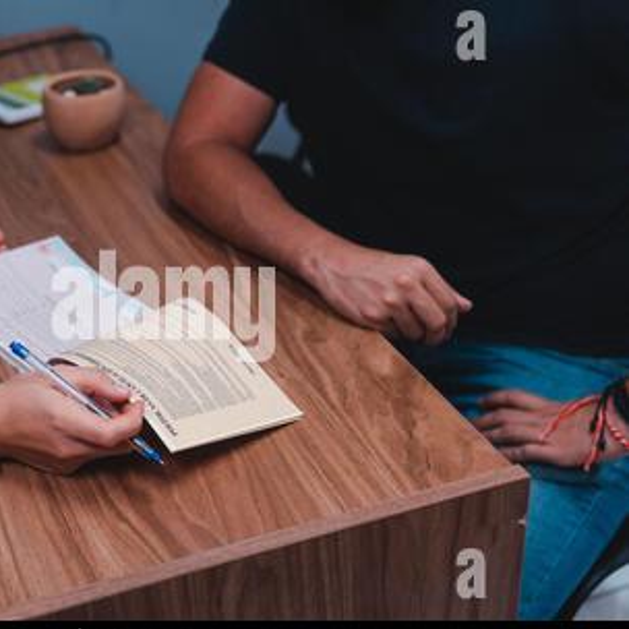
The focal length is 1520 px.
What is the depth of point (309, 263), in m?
1.17
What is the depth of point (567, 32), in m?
1.19
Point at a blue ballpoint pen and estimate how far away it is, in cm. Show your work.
Pixel: (79, 396)
Endpoints: (11, 344), (162, 462)
Size in pixels = √((162 - 11)² + (462 - 344)²) = 192 px
Real size ≈ 13.1 cm
Distance = focal length · real size / size in pixels = 1520 · 13.1 / 192 = 103.7 cm
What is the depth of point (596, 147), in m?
1.23
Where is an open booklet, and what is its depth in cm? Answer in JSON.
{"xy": [133, 346], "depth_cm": 106.8}
